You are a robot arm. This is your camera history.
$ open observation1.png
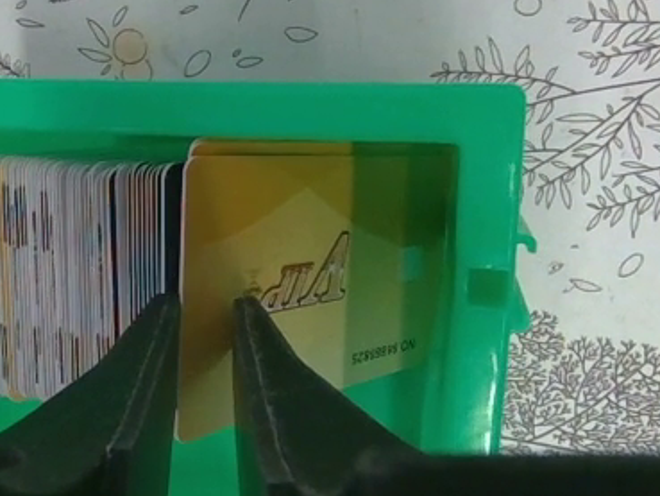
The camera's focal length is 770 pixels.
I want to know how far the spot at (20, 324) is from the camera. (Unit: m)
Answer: 0.154 metres.
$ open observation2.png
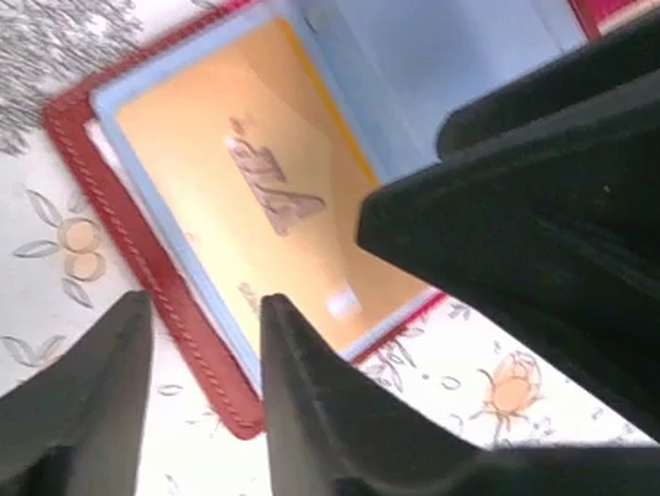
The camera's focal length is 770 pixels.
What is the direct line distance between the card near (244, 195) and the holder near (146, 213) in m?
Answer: The distance is about 0.026 metres.
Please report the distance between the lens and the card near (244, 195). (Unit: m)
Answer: 0.200 metres or so.
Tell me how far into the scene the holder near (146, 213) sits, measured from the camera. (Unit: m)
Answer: Its depth is about 0.193 metres.
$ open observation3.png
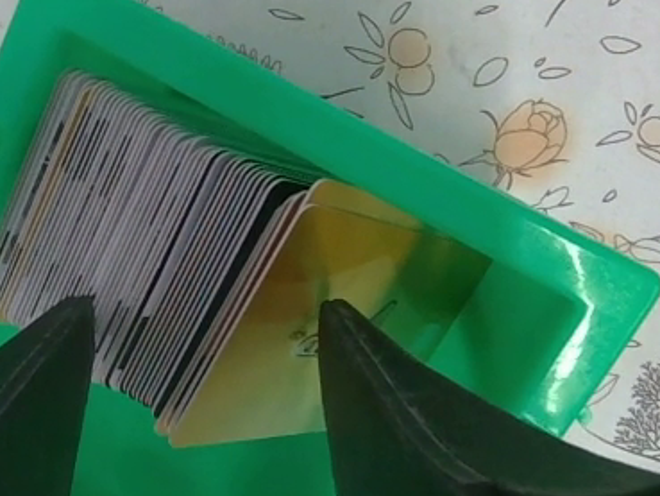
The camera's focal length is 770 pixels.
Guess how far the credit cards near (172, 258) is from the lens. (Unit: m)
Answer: Close to 0.141 metres.
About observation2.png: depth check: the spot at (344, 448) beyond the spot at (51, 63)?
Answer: no
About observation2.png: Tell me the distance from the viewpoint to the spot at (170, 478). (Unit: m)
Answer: The camera is 0.205 metres from the spot at (170, 478).
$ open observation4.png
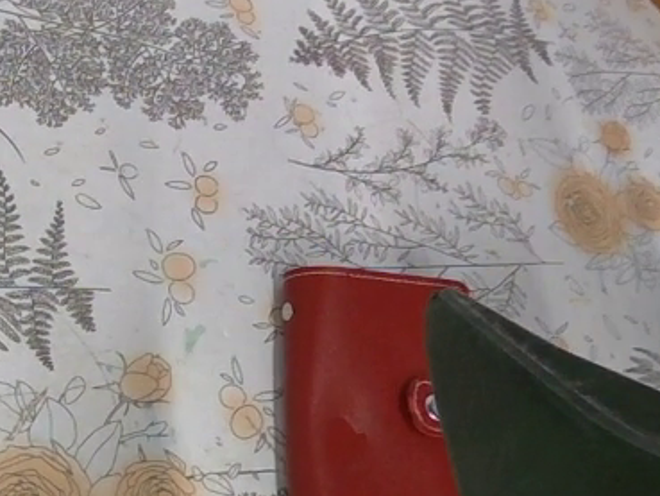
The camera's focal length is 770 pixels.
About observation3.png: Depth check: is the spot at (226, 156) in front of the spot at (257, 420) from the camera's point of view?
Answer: yes
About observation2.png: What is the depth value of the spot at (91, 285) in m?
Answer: The depth is 0.196 metres.
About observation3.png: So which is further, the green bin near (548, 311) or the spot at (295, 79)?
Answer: It's the spot at (295, 79).
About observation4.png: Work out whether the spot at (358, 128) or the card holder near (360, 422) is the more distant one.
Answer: The spot at (358, 128) is the more distant one.
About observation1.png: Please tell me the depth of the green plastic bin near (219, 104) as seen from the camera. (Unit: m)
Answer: Approximately 0.141 metres.
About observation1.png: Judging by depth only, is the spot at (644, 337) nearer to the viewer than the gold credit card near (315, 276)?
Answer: no
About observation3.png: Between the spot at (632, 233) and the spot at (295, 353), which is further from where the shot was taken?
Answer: Probably the spot at (632, 233).
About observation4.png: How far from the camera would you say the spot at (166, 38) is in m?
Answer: It's 0.316 metres away.
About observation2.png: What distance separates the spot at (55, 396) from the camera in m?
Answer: It's 0.089 metres away.
